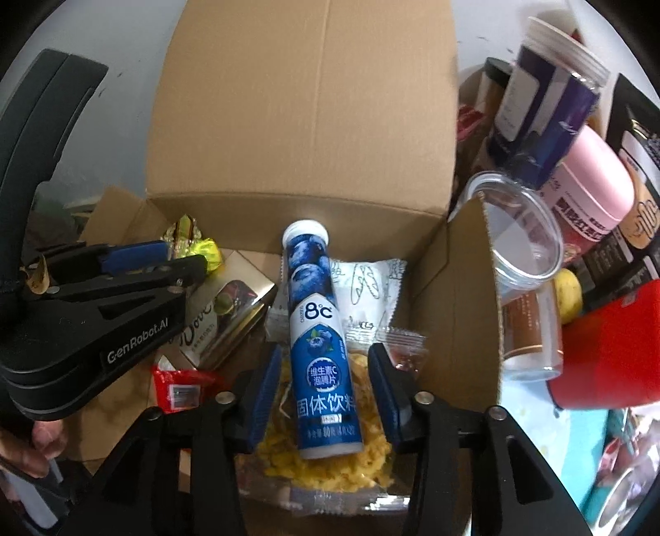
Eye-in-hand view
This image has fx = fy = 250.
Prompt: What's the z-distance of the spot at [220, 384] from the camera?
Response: ~162 mm

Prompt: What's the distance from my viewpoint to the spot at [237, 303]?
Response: ~168 mm

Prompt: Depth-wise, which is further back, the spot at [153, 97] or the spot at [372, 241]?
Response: The spot at [153, 97]

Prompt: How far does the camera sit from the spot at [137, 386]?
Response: ~171 mm

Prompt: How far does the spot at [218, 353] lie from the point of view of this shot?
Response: ~162 mm

